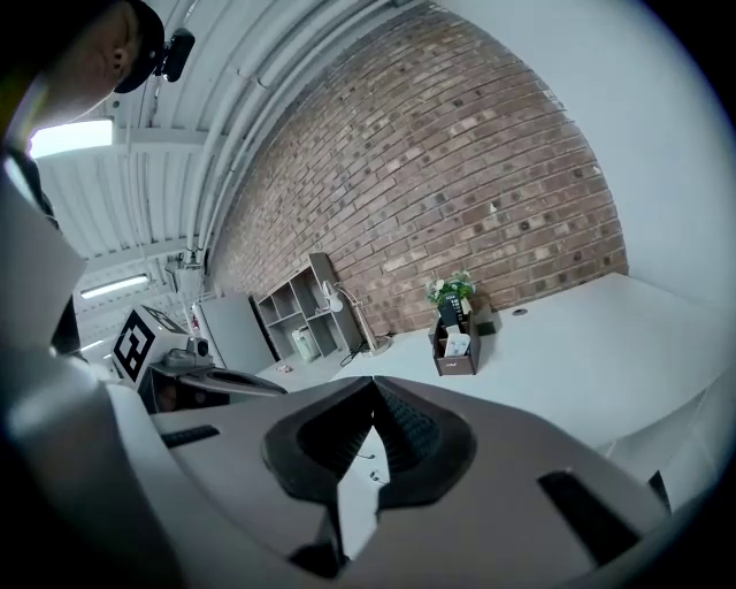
* **the container at (455, 352) to the surface at (403, 183) dist:** 27.8 in
* **the container at (455, 352) range from camera:** 15.8 in
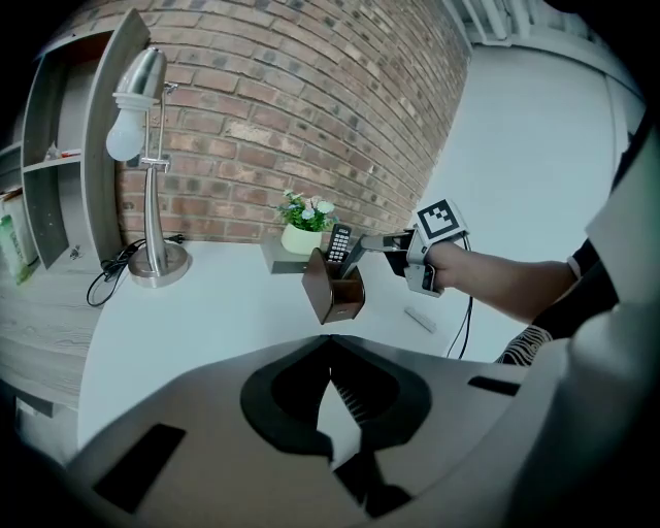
* **the remote at (339, 242) to the surface at (426, 140) dist:** 33.2 in
* **the remote at (339, 242) range from camera:** 15.5 in
